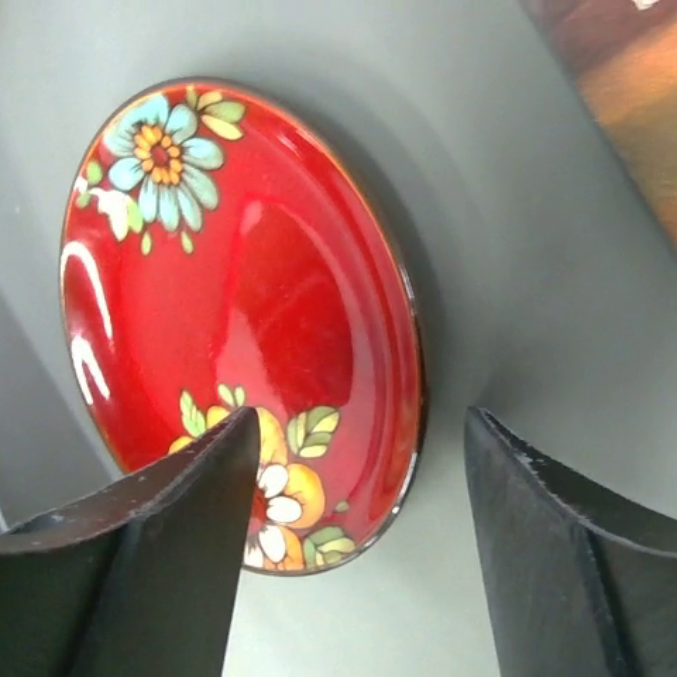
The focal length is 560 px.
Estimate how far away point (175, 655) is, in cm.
8.4
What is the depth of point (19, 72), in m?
0.23
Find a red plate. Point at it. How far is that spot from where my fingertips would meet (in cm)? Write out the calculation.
Where the fingertips would meet: pixel (361, 418), depth ≈ 14.9 cm
Red plate: pixel (232, 275), depth ≈ 17.7 cm
Ahead = object depth - fingertip depth = 17.7 - 14.9 = 2.8 cm
Right of the fingertips ≈ -4.2 cm
Down from the fingertips ≈ -4.2 cm
Straight-line distance = sqrt(ahead^2 + right^2 + down^2) = sqrt(2.8^2 + (-4.2)^2 + (-4.2)^2) = 6.6 cm
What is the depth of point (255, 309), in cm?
17.4
